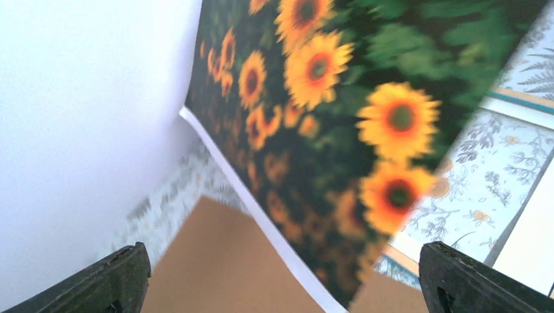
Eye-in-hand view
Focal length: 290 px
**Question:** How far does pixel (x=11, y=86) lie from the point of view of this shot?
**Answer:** roughly 357mm

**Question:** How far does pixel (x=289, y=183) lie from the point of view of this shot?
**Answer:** roughly 266mm

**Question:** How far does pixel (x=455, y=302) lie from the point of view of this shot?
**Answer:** roughly 78mm

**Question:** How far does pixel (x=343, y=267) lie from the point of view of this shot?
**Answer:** roughly 218mm

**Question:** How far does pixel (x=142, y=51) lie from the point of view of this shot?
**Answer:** roughly 460mm

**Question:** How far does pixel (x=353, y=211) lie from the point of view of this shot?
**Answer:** roughly 210mm

